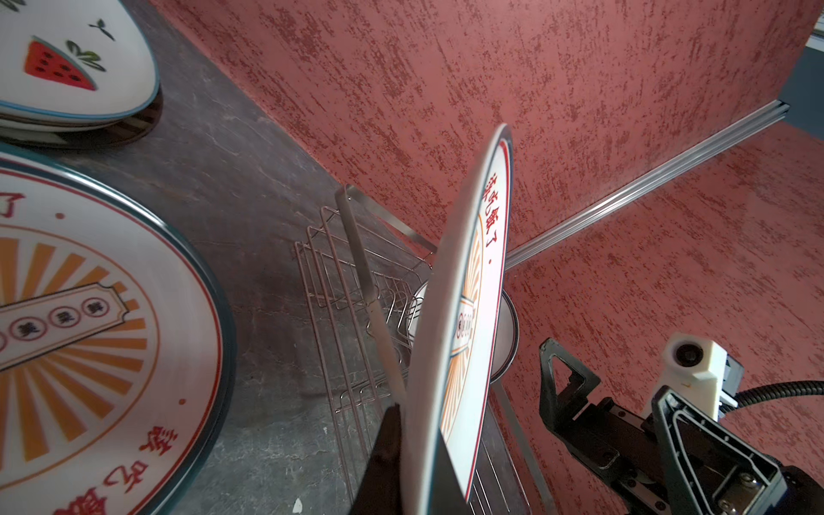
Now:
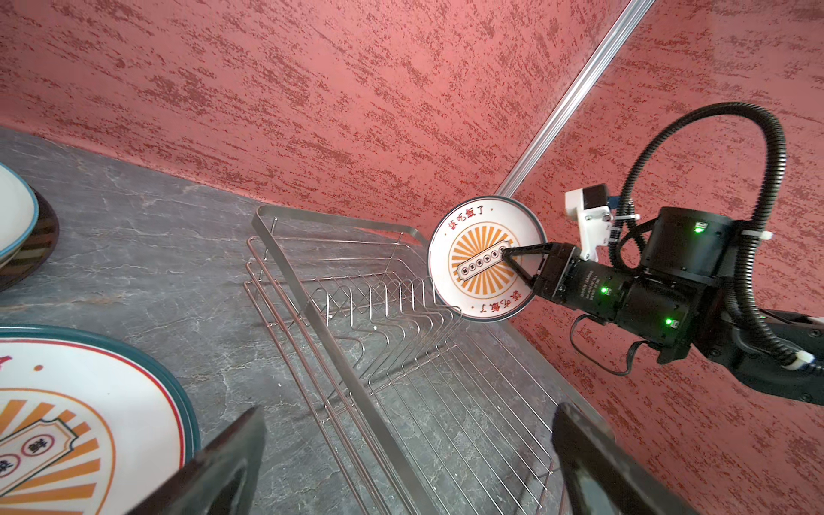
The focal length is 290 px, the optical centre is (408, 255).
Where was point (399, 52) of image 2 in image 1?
[495, 95]
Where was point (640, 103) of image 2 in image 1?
[667, 237]
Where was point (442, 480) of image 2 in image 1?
hidden
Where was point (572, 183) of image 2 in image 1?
[583, 276]
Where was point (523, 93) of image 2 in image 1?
[574, 179]
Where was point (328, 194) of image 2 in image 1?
[374, 182]
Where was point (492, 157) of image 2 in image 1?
[523, 219]
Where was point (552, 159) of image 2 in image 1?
[573, 247]
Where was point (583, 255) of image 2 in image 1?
moved
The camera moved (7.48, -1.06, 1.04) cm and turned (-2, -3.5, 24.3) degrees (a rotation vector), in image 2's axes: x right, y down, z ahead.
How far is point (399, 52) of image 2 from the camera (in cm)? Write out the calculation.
Same point in image 1: (495, 95)
Lens distortion: small, but non-square pixels can throw off triangulation
Estimated depth ≈ 51.1 cm
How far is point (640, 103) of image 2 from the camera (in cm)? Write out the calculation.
Same point in image 1: (667, 237)
Lens distortion: small, but non-square pixels can throw off triangulation
Estimated depth ≈ 68.7 cm
